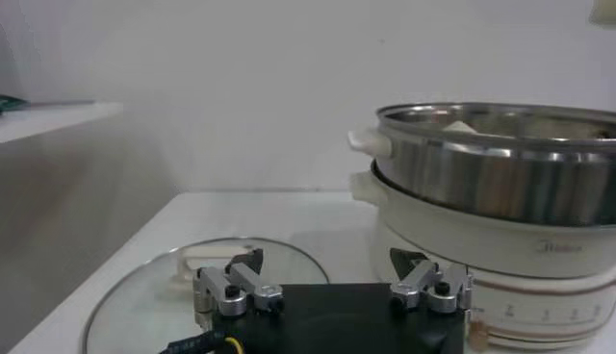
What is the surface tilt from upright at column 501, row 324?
1 deg
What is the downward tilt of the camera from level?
20 deg
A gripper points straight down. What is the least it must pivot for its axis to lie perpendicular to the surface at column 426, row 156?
88 deg
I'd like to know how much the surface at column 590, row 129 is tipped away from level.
74 deg
